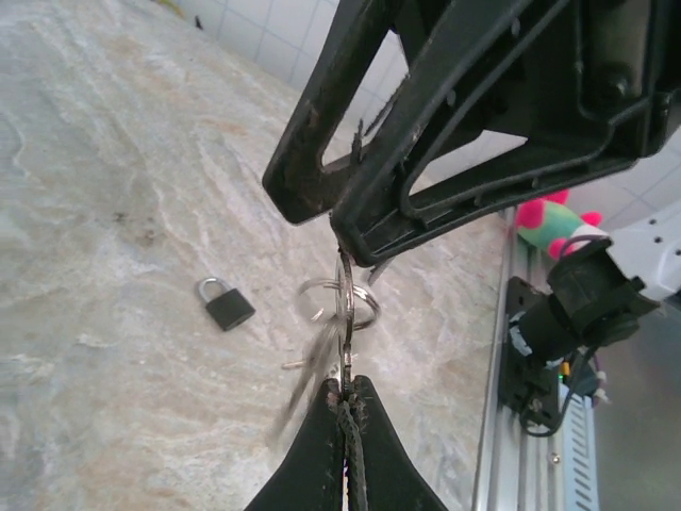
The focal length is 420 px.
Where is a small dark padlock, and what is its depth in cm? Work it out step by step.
Location: (230, 309)
Endpoints: (208, 313), (236, 289)
Size in the image = √((236 − 208)² + (313 − 289)²) = 37 px
True size ≈ 3.1 cm
Distance from the camera = focal length × true size / size in the image = 420 × 3.1 / 37 = 35.2 cm
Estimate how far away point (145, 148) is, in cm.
44.4
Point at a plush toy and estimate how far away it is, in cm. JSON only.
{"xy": [547, 223], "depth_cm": 60.2}
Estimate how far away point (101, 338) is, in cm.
30.6
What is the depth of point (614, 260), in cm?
38.0
